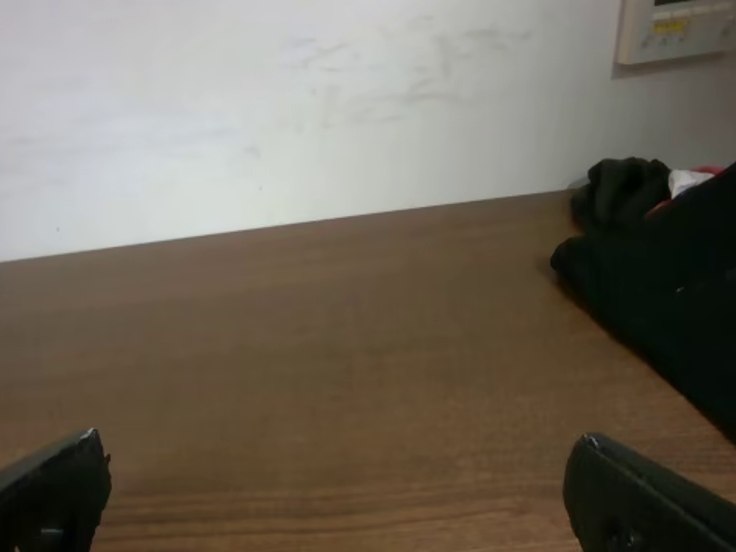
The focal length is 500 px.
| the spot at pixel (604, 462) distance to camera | 8.5 centimetres |
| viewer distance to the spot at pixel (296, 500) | 28.3 centimetres |
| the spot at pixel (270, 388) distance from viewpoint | 36.7 centimetres |
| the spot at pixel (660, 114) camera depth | 60.9 centimetres |
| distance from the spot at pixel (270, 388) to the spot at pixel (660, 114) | 55.7 centimetres |
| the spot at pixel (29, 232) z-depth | 59.7 centimetres |
